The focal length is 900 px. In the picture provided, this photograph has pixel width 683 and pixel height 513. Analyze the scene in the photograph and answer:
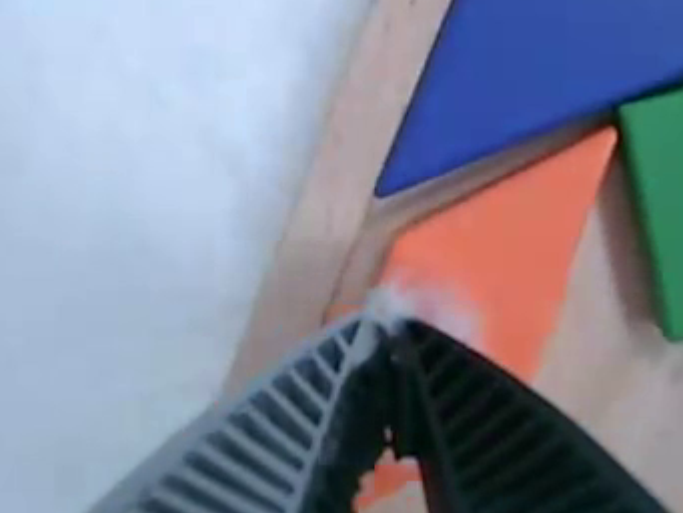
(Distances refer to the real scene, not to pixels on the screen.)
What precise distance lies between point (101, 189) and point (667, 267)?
84mm

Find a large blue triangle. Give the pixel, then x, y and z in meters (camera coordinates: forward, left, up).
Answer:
(579, 19), at (0.118, -0.032, 0.032)

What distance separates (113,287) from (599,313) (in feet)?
0.243

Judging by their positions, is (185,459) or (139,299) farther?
(139,299)

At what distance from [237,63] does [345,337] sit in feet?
0.144

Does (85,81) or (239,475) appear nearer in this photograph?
(239,475)

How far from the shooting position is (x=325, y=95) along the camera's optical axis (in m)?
0.133

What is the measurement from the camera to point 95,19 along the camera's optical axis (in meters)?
0.134

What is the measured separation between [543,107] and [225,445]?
0.060m

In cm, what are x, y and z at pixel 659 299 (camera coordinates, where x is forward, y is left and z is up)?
(12.6, -4.5, -0.6)

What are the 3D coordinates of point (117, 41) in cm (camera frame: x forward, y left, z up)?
(13.4, 3.3, 3.2)

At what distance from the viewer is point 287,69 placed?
13.3 cm

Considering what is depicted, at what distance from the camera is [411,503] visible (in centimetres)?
14.4

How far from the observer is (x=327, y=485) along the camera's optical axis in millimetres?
100

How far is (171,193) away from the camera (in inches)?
5.48

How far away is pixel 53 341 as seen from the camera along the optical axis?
5.79 inches

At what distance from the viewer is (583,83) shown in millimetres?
119

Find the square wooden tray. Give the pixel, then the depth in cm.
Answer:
(401, 37), 12.3 cm

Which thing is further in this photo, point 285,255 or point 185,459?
point 285,255
